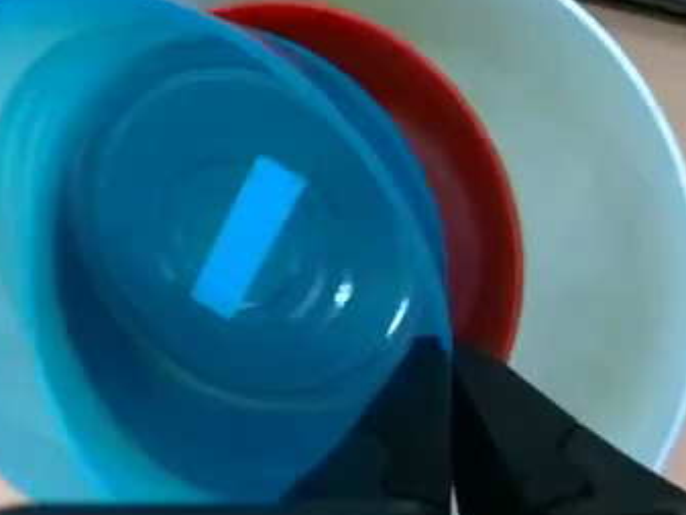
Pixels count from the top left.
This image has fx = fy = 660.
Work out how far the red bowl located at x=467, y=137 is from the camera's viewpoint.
Approx. 14.2 cm
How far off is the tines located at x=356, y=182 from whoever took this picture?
This photo doesn't show any tines.
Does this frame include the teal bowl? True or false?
True
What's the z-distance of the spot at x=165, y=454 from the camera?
Approx. 15.1 cm
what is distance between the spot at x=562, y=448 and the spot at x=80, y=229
Approx. 12.3 cm
